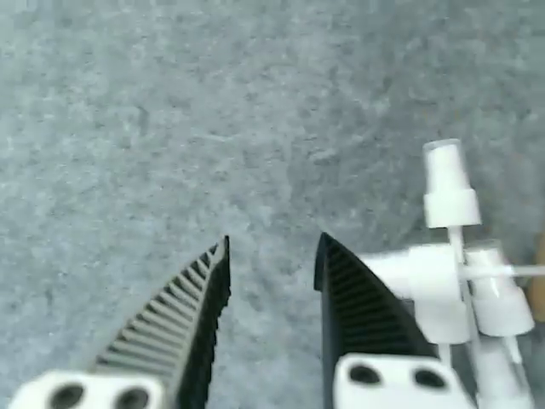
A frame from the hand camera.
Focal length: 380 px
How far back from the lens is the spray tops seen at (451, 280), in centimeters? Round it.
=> About 17 centimeters.
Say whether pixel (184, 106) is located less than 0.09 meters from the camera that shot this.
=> No.
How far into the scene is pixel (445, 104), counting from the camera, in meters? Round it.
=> About 0.19 meters.
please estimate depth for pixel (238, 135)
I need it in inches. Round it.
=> About 8 inches.
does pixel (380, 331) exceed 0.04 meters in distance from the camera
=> Yes.
